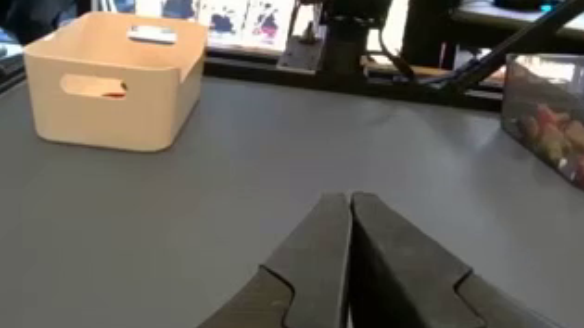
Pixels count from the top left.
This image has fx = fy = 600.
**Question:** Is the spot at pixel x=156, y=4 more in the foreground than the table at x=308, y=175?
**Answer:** no

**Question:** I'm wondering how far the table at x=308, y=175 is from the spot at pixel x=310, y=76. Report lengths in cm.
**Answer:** 24.5 cm

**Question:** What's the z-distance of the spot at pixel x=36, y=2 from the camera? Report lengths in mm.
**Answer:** 2385 mm

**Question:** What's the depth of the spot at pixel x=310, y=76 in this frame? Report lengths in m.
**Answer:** 0.750 m

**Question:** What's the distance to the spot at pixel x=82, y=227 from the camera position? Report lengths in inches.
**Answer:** 16.8 in

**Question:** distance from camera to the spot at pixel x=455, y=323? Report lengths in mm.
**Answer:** 63 mm

